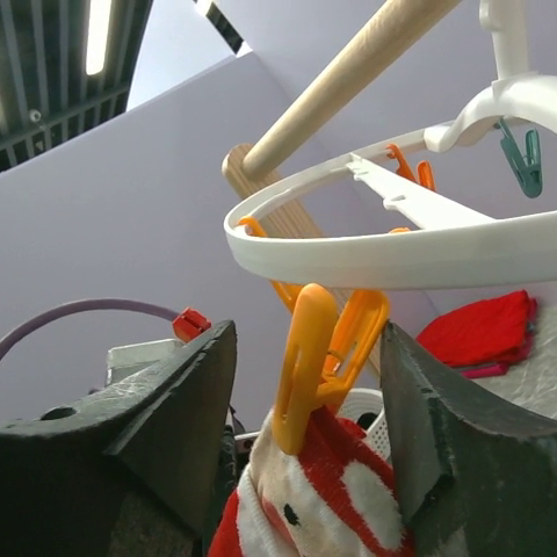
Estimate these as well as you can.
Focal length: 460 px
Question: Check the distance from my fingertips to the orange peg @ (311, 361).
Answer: 1.6 cm.

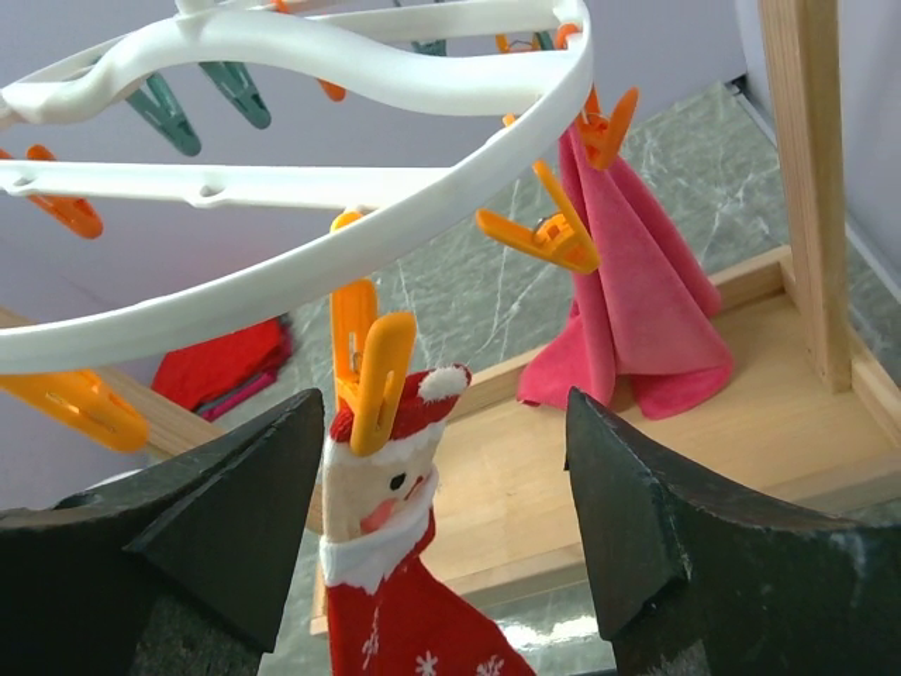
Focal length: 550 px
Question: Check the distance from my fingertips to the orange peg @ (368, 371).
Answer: 2.5 cm.

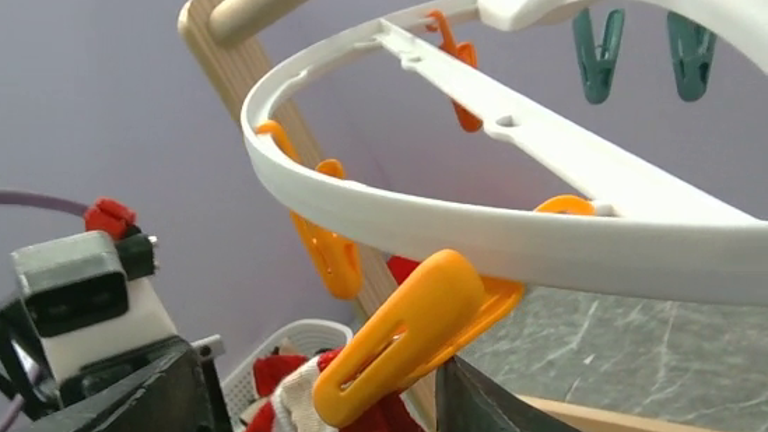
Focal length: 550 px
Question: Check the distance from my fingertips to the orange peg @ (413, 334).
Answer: 3.8 cm.

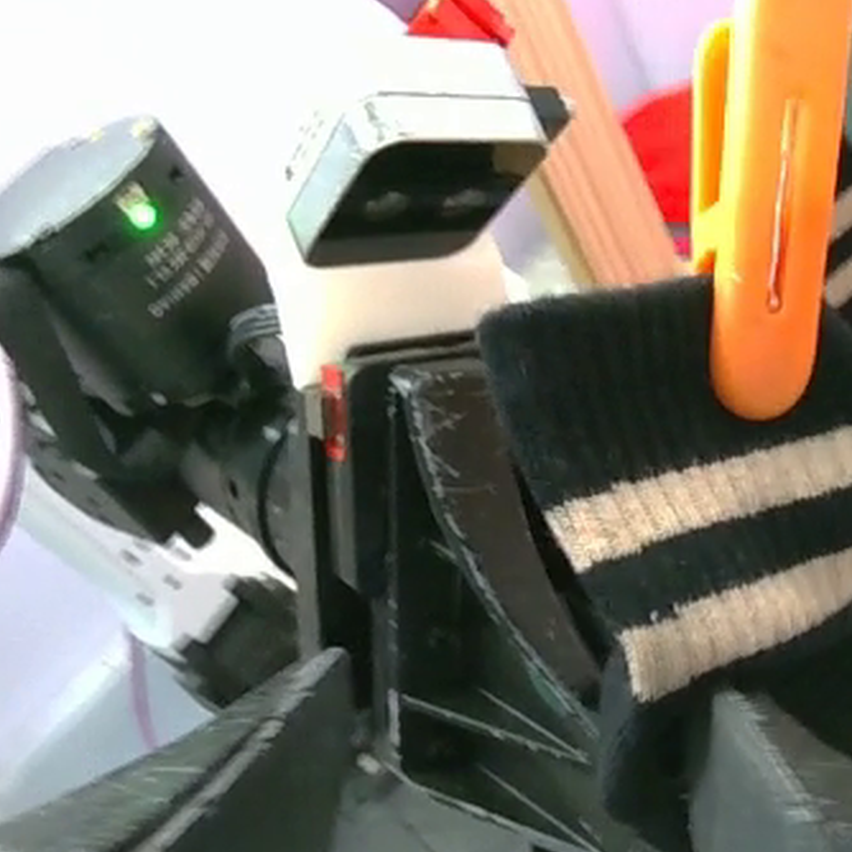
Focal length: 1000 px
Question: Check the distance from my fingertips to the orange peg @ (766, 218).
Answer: 7.2 cm.

